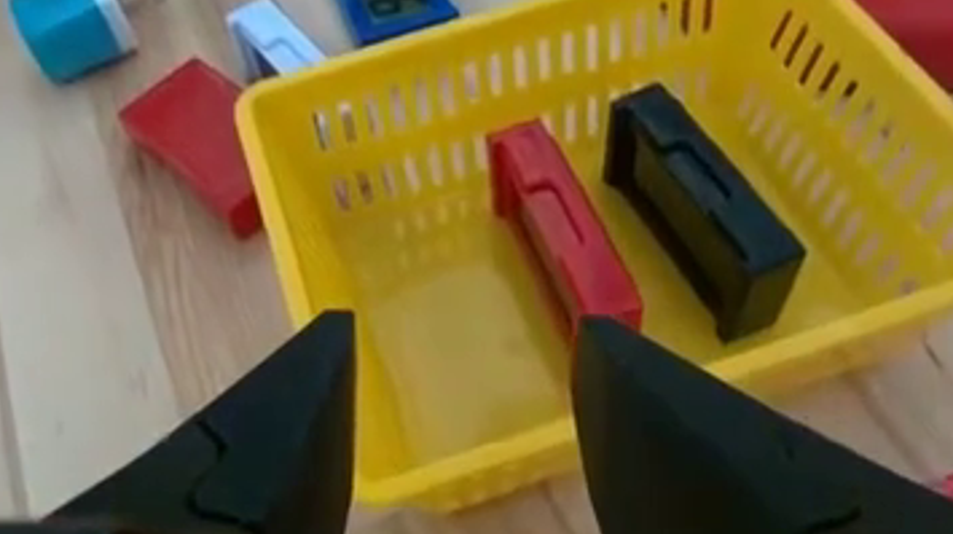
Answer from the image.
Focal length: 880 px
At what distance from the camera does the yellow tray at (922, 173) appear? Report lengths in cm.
Somewhere near 20.0 cm.
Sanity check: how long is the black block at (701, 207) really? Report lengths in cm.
6.7 cm.
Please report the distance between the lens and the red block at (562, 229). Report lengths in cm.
21.1 cm or so.
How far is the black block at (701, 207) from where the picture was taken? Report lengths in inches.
About 8.3 in.
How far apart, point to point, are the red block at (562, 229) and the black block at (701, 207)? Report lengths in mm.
I get 34 mm.
